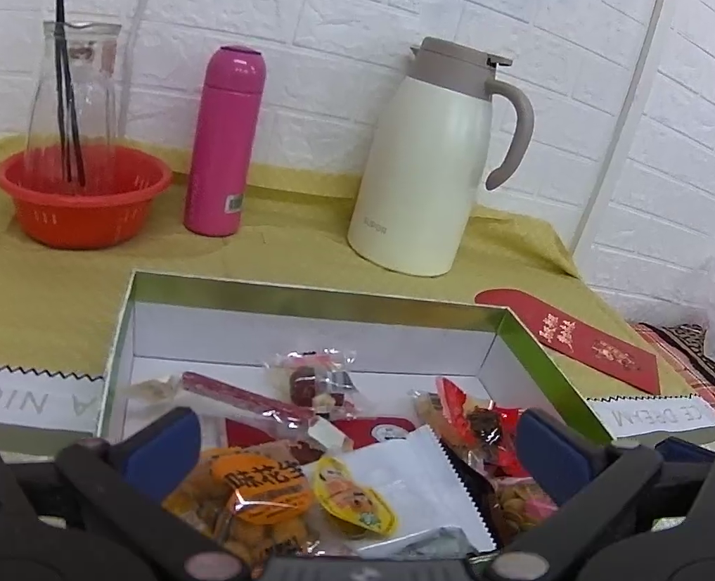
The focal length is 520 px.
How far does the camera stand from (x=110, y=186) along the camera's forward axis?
471 mm

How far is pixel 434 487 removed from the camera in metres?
0.231

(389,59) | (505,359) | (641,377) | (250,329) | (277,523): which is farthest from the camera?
(389,59)

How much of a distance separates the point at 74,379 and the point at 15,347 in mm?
58

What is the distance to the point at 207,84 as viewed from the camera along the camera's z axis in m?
0.480

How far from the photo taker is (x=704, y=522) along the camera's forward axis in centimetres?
6.0

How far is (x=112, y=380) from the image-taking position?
0.238 meters

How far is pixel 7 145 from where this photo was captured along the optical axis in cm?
50.9

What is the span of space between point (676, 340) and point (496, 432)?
2.282 ft

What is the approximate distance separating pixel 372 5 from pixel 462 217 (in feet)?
0.891

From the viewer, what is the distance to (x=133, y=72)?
0.521 meters

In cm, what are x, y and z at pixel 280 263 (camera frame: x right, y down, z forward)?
(-7.9, -2.8, 53.8)

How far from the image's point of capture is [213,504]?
0.632 ft

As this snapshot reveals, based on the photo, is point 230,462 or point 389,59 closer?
point 230,462

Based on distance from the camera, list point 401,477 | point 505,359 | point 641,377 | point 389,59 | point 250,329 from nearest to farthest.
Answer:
point 401,477 → point 250,329 → point 505,359 → point 641,377 → point 389,59

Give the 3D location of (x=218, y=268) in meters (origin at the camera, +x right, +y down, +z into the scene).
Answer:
(-0.134, -0.021, 0.495)

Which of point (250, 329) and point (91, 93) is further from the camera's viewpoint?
point (91, 93)

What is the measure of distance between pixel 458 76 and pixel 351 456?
0.412 m

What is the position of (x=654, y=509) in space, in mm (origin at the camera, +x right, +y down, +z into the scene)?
(56, 42, 82)

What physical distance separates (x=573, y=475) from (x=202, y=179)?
0.488 m

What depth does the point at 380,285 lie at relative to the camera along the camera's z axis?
55.4 centimetres

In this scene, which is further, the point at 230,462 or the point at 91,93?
the point at 91,93

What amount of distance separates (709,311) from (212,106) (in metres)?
0.914
